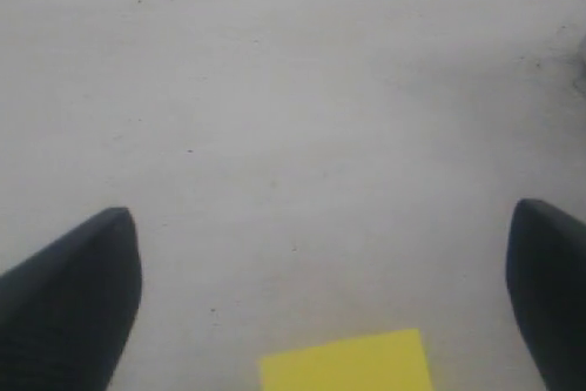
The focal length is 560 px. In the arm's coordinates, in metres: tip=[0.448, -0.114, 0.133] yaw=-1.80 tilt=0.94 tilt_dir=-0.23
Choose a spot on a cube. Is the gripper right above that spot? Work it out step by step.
Cube: at (350, 382)
Where the gripper would land: (304, 349)
Offset right in the picture: about 0.017 m
Offset up in the picture: about -0.010 m
Picture right, in the arm's axes = (cos(yaw), sin(yaw)) = (cos(-1.80), sin(-1.80)) = (-0.227, -0.974)
Picture up, in the arm's axes = (-sin(yaw), cos(yaw)) = (0.974, -0.227)
Move = offset right * picture right + offset up * picture up = 0.017 * (-0.227, -0.974) + (-0.010) * (0.974, -0.227) = (-0.014, -0.014) m
New position = tip + move = (0.448, -0.114) + (-0.014, -0.014) = (0.434, -0.128) m
Length of the move = sqrt((-0.014)^2 + (-0.014)^2) = 0.01980 m
Lined up (within 0.02 m)? 0.01980 < 0.02, so yes
